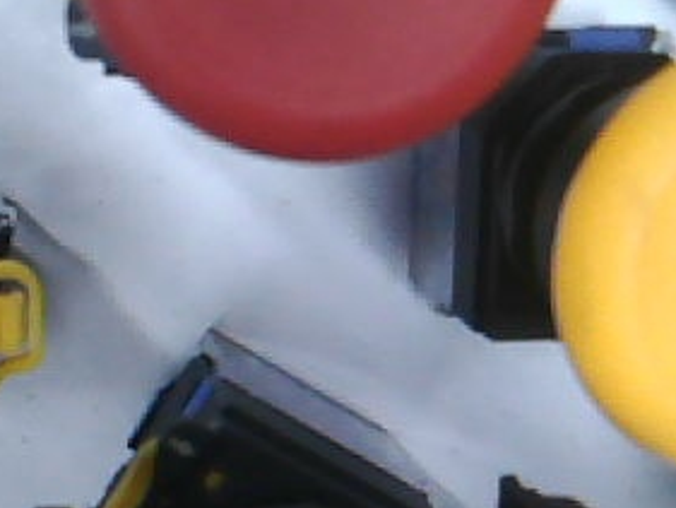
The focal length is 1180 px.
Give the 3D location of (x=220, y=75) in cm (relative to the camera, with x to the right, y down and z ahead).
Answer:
(-0.8, -1.3, 8.5)

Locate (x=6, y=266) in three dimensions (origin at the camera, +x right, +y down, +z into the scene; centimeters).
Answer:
(-3.6, 0.1, 12.6)

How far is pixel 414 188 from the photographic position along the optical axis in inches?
6.55

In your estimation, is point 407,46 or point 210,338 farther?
point 210,338

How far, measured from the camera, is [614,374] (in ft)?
0.32

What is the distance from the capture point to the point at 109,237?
16.2 cm

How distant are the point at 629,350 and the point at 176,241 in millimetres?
82

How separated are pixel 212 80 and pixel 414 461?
99mm

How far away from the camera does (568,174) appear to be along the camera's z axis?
120 millimetres

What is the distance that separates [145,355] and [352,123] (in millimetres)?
87

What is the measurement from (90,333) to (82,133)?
28 millimetres

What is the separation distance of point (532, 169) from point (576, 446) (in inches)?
2.46

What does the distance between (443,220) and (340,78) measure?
0.206 feet

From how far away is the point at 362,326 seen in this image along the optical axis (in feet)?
0.56

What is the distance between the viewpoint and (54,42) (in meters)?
0.16

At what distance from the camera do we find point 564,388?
0.18 m

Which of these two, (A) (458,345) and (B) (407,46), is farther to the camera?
(A) (458,345)

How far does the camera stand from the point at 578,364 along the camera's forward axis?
0.331 ft

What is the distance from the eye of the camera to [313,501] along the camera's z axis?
13.6 centimetres

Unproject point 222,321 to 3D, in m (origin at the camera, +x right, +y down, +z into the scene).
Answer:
(-0.017, 0.010, 0.168)
